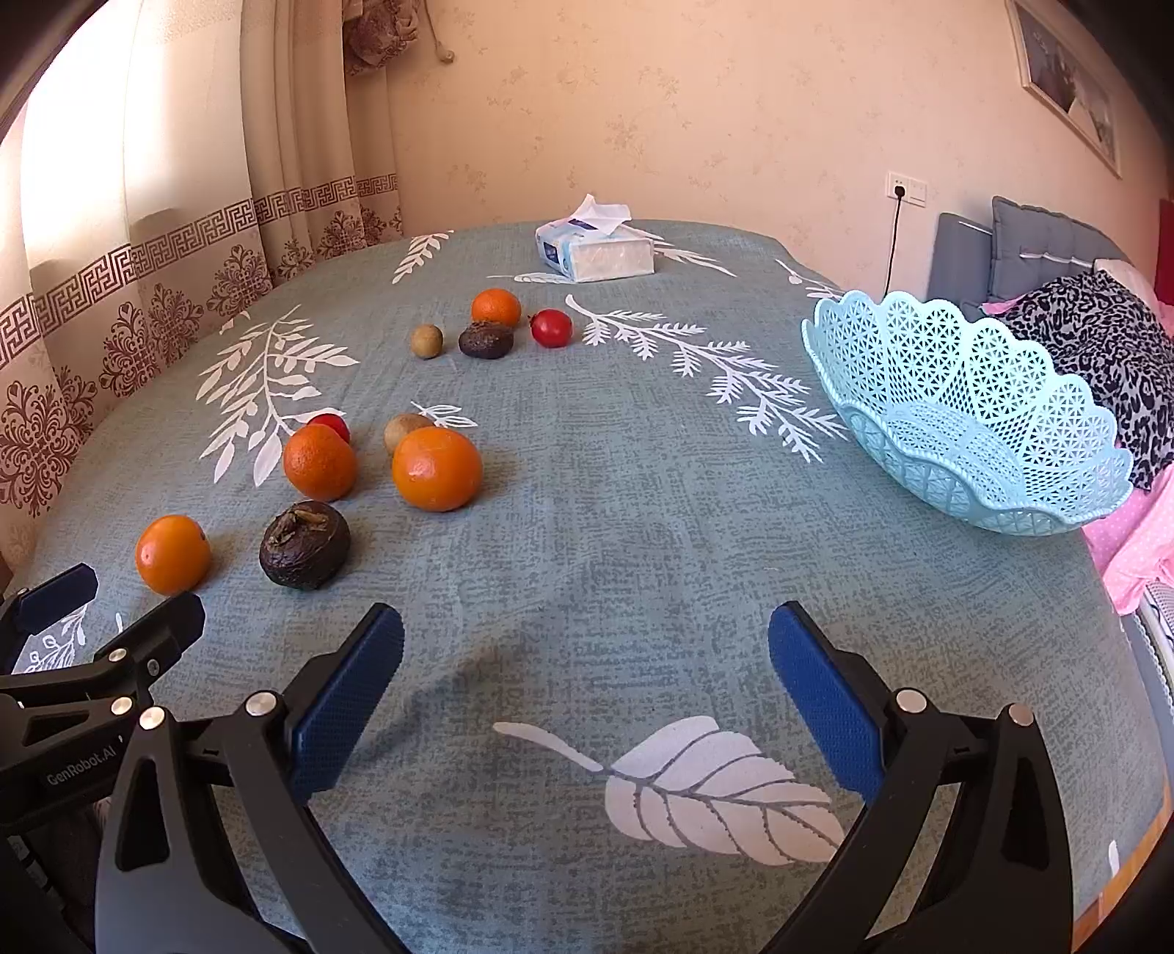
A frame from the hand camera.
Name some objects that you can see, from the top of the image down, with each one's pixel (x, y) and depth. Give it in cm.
1. white power socket: [916, 194]; 94.0 cm
2. tissue pack: [593, 244]; 40.4 cm
3. orange fruit: [500, 305]; 32.3 cm
4. red tomato: [550, 328]; 30.4 cm
5. orange fruit: [317, 461]; 18.4 cm
6. orange fruit: [434, 469]; 18.0 cm

